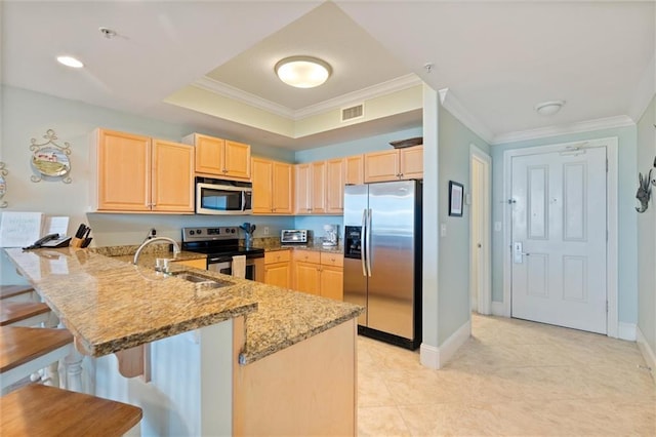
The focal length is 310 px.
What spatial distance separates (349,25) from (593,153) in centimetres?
318

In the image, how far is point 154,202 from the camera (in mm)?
3131

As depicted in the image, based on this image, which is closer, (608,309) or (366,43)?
(366,43)

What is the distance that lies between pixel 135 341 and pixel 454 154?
3.04 m

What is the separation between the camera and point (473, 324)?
3.74m

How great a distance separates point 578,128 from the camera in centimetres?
354

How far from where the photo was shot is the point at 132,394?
114cm

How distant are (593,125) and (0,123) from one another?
18.9 ft

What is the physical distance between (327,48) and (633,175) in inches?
135

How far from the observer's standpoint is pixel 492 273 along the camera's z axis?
4145 mm

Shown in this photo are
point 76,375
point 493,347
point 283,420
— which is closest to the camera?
point 283,420

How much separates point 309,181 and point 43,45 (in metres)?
2.94

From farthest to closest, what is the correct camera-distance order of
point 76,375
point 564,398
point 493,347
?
1. point 493,347
2. point 564,398
3. point 76,375

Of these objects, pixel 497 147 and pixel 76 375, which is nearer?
pixel 76 375

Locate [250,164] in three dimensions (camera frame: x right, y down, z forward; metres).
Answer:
(-0.99, -0.69, 3.96)

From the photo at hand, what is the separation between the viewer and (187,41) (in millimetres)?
1945

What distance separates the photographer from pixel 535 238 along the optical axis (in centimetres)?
382

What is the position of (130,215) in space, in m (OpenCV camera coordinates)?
(-2.09, -0.03, 3.27)

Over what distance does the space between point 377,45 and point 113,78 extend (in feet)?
6.92

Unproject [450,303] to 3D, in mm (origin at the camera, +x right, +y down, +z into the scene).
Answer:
(1169, 807, 2941)

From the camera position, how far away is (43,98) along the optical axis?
273 cm

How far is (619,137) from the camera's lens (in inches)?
131

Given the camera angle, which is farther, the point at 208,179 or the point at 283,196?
the point at 283,196
